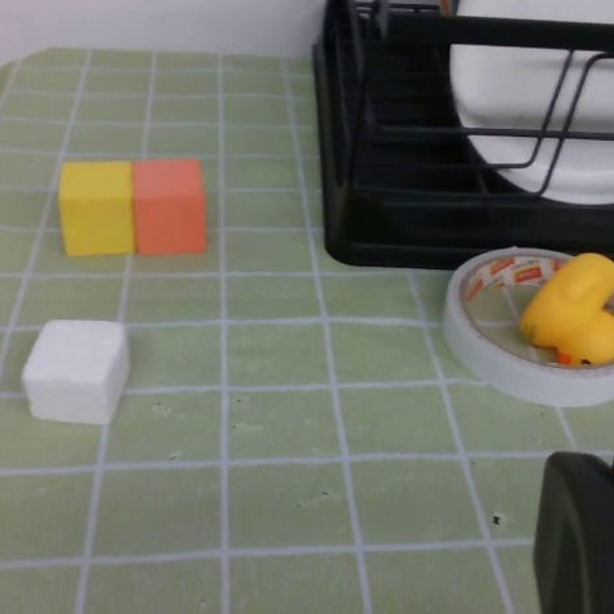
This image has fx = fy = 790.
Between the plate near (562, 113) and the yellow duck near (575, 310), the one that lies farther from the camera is the plate.
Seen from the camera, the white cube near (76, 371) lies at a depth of 13 inches.
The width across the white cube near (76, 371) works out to 2 inches.
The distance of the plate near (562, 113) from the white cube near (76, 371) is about 12 inches.
